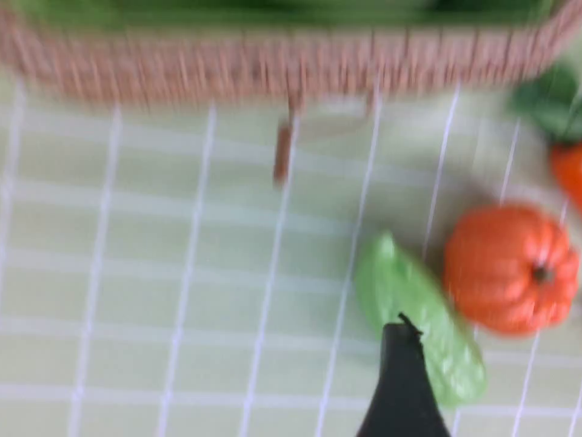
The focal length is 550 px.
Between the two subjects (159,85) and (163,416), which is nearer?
(159,85)

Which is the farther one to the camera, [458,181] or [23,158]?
[458,181]

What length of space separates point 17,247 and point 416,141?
230mm

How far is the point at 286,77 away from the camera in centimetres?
19.6

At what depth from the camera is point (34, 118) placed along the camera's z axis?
28.6 centimetres

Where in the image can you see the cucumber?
(423,325)

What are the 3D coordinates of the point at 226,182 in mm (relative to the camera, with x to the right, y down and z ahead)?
(-36, -20, 311)

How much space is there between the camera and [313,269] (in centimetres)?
32.8

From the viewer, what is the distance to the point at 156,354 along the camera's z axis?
1.029ft

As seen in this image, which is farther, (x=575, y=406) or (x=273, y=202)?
(x=575, y=406)

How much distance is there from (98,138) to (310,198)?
0.120 m

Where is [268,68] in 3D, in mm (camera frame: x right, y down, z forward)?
(-8, -52, 191)

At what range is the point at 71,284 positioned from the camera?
298 mm

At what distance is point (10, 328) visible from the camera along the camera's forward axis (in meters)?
0.294

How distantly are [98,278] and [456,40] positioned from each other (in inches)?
8.53

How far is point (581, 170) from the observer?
328 mm

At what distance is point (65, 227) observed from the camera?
0.965 feet

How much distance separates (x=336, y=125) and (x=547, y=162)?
149 mm
